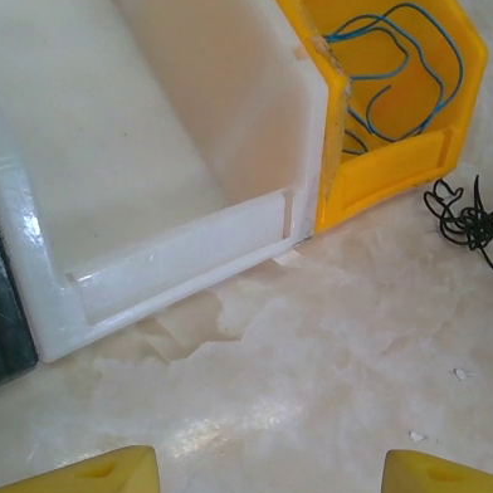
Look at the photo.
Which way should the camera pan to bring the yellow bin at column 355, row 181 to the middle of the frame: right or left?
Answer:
Right
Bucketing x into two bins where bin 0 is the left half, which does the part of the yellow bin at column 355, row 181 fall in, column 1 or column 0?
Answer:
Column 1
